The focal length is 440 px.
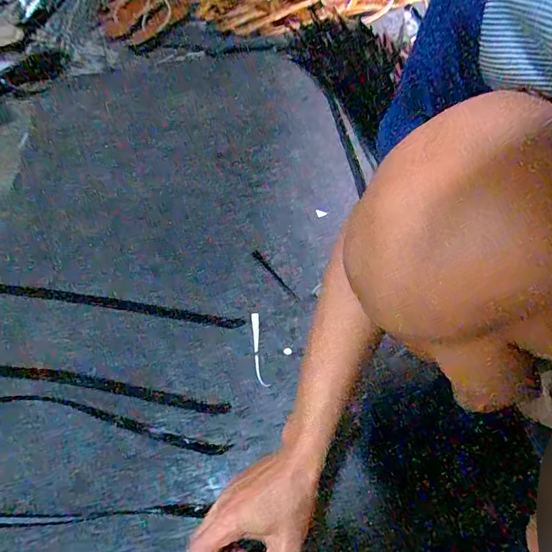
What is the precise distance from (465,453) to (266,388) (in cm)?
27.8

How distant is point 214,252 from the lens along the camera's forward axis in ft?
2.347

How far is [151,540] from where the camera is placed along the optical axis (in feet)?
1.642

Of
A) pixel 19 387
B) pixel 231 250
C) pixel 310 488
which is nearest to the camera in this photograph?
pixel 310 488

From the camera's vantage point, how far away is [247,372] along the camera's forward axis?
629mm

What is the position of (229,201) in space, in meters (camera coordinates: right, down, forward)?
(-0.074, -0.120, 0.703)

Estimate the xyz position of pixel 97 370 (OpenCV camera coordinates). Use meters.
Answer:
(-0.252, 0.133, 0.617)

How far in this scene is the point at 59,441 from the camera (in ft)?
1.835

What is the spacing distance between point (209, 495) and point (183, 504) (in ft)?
0.106

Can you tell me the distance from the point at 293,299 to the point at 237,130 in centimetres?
27.1

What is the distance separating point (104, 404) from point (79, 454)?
0.066 m

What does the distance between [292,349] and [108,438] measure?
0.273 m

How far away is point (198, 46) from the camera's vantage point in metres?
0.423

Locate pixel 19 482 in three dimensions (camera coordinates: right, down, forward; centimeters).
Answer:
(-31.2, 25.1, 53.3)

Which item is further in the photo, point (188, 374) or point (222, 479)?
point (188, 374)

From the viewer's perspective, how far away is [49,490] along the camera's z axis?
1.734 feet

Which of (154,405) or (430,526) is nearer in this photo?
(430,526)

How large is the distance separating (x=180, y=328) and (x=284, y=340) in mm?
157

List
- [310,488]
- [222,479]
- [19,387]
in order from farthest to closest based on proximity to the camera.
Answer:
[19,387] → [222,479] → [310,488]

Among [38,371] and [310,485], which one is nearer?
[310,485]

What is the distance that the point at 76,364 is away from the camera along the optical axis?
0.618m

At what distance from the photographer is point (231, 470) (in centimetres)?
55.0

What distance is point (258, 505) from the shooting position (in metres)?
0.391
